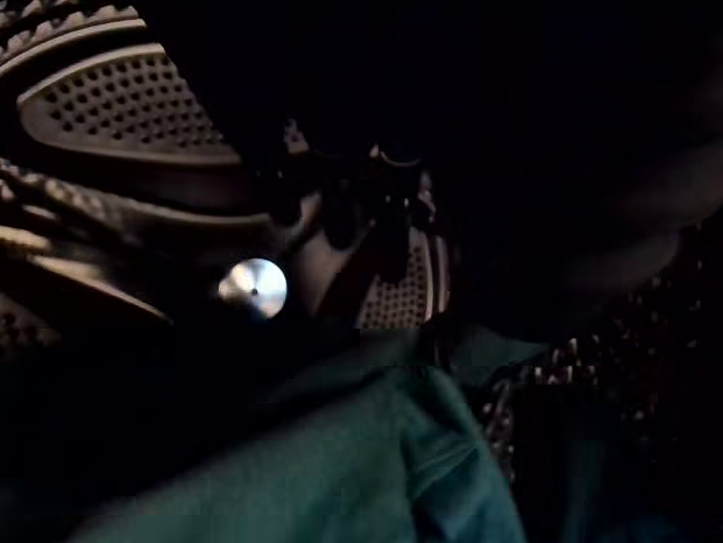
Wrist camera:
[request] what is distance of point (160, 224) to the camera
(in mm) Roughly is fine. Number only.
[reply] 87
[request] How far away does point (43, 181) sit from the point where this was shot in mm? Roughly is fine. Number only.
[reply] 83
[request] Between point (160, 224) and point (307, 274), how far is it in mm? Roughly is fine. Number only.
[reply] 37
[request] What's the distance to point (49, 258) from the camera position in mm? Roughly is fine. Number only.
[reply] 79
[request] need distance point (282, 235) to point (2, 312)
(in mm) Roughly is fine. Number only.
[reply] 62
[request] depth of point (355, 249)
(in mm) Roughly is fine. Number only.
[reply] 97
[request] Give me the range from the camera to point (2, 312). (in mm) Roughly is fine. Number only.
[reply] 77
